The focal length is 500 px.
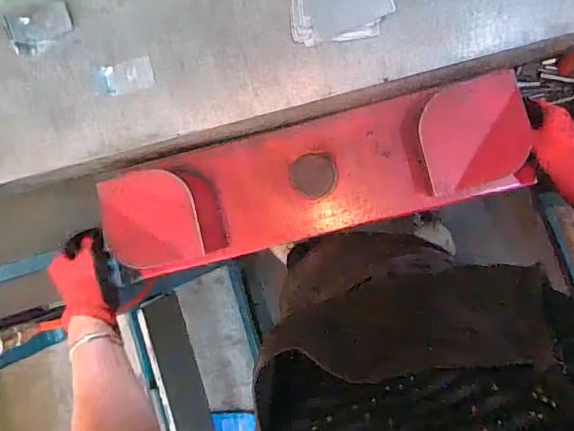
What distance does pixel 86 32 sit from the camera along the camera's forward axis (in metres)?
0.621

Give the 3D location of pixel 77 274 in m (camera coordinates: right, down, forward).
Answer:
(-0.244, 0.068, 0.618)

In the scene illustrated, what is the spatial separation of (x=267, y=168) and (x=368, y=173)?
138mm

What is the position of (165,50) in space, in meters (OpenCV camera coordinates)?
(-0.144, -0.198, 0.599)

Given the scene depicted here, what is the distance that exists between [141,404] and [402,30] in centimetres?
47.8

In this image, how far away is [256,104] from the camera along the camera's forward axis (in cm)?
58.4

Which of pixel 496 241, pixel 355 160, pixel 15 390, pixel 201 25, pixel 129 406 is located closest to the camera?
pixel 129 406

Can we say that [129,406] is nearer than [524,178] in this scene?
Yes

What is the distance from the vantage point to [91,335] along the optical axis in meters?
0.565

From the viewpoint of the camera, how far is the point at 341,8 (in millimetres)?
528

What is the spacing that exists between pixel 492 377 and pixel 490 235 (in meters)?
1.177

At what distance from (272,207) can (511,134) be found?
0.318 metres

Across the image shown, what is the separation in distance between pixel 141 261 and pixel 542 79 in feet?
2.137

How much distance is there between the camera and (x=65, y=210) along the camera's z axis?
119.4cm

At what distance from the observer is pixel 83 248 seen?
64.3cm

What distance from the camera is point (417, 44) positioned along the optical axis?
54.1cm

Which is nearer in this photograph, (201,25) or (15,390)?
(201,25)

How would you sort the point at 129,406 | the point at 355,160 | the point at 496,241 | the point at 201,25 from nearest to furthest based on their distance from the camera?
the point at 129,406 < the point at 201,25 < the point at 355,160 < the point at 496,241

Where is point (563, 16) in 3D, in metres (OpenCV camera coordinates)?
(0.298, -0.214, 0.508)

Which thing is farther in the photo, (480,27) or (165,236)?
(165,236)

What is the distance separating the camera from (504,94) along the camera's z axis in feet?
1.810

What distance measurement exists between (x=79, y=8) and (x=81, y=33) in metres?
0.031

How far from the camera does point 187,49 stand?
593 mm
